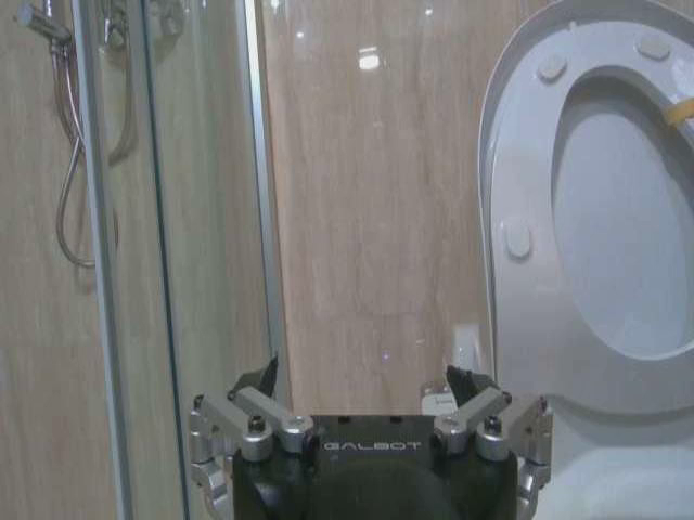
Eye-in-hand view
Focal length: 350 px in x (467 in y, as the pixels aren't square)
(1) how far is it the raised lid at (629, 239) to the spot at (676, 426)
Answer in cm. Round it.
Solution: Estimated: 20 centimeters.
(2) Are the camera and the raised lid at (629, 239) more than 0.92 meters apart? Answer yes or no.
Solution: no
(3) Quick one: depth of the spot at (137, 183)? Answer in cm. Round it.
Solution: It's about 88 centimeters away.
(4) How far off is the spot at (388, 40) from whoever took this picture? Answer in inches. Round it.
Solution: Roughly 33 inches.
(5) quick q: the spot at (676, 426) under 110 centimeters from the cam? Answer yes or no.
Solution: yes
